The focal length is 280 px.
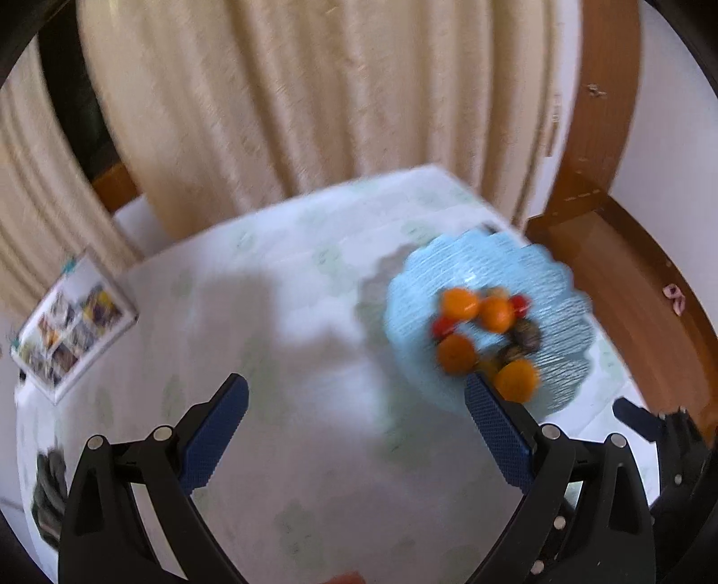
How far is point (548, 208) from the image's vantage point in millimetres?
1245

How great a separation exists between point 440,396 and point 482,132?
751 millimetres

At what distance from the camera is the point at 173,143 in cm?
43.9

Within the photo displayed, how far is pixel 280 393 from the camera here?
10.23 inches

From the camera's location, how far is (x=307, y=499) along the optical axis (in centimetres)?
19.5

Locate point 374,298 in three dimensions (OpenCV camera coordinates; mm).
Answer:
(21, 2, 318)

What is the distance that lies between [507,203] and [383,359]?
2.805 ft

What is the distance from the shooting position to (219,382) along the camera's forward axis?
271mm

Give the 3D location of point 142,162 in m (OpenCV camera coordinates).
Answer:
(-0.445, -0.280, 0.396)

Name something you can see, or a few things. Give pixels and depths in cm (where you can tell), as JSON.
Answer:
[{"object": "table", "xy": [278, 315], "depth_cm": 31.7}, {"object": "photo card", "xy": [72, 324]}]

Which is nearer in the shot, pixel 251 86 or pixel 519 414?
pixel 519 414

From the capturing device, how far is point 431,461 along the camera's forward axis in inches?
8.11

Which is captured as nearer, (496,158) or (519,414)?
(519,414)

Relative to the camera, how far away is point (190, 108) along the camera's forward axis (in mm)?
368

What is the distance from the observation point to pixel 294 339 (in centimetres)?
29.6

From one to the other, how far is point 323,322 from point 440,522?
239mm

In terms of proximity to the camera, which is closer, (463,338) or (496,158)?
(463,338)

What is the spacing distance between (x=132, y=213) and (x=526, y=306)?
875 mm
